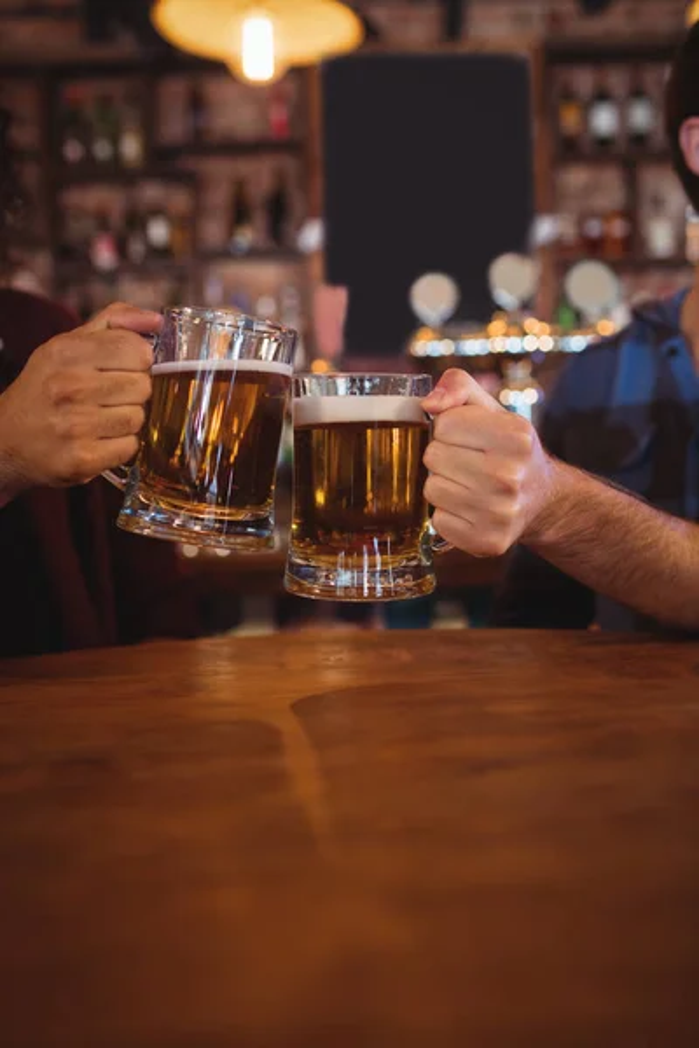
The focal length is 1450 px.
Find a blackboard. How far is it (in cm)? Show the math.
Position in the image: (422, 180)
Endpoints: (383, 351), (453, 55)
Span in the image = √((453 − 383)² + (351 − 55)²) = 304 px
Actual span ≈ 80.4 cm
Depth = focal length × actual span ÷ span in the image = 1450 × 80.4 ÷ 304 = 383.5 cm
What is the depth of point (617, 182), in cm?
392.7
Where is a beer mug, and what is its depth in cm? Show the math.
Position in the image: (210, 432)
Endpoints: (189, 542), (233, 311)
Span in the image = √((233 − 189)² + (542 − 311)²) = 235 px
Actual span ≈ 16.6 cm
Depth = focal length × actual span ÷ span in the image = 1450 × 16.6 ÷ 235 = 102.4 cm
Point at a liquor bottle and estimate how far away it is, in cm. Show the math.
Position in the image: (640, 114)
Endpoints: (638, 70), (640, 147)
Span in the image = √((640 − 638)² + (147 − 70)²) = 77 px
Actual span ≈ 19.7 cm
Depth = focal length × actual span ÷ span in the image = 1450 × 19.7 ÷ 77 = 371.0 cm
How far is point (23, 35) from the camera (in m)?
3.983
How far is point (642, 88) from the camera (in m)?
3.776
